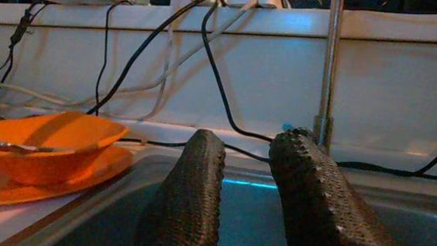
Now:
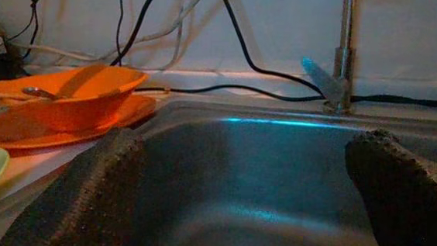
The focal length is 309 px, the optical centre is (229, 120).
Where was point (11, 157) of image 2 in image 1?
out of view
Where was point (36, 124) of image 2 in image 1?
out of view
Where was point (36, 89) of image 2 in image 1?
[6, 145]
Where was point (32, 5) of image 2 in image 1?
[10, 46]
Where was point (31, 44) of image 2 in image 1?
[2, 83]
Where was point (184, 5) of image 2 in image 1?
[169, 61]
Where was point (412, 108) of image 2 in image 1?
[383, 177]
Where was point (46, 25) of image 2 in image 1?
[21, 65]
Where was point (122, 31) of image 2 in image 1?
[103, 79]
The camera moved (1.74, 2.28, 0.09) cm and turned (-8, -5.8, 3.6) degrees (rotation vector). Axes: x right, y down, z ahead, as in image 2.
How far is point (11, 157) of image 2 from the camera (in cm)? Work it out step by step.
Same point in image 1: out of view, so can't triangulate
Depth by eye ~ 34.3 cm
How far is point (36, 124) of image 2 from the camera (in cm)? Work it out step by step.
Same point in image 1: out of view, so can't triangulate
Depth by eye ~ 41.5 cm
